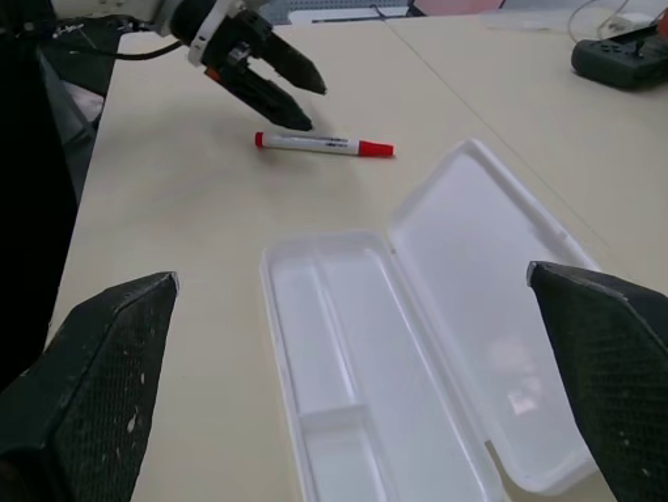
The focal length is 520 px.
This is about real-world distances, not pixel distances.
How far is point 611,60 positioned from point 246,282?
543mm

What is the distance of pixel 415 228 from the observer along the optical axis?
36.1cm

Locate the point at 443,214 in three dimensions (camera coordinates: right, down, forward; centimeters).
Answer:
(7.1, -2.4, 34.2)

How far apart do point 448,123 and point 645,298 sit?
1.616 ft

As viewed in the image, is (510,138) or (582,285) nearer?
(582,285)

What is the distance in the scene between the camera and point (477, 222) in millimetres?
315

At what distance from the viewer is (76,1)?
14.03 inches

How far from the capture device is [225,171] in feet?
1.453

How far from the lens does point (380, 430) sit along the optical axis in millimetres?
273

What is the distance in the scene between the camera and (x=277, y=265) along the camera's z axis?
1.188 feet

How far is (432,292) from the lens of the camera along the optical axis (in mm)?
334

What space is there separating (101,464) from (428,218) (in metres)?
0.307

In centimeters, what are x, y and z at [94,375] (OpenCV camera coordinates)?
(-3.0, 1.6, 6.4)

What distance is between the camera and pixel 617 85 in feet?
2.076

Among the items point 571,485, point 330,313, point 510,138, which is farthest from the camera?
point 510,138

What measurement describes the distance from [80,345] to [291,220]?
0.336 meters

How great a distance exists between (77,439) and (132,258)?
32.0 centimetres

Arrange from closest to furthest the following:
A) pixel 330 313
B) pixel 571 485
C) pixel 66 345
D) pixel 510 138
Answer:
pixel 66 345 → pixel 571 485 → pixel 330 313 → pixel 510 138

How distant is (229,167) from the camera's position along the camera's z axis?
44.7 centimetres

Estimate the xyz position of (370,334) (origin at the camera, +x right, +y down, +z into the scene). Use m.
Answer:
(0.022, 0.051, 0.320)

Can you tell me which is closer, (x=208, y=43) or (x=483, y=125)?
(x=208, y=43)

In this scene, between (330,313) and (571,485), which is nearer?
(571,485)
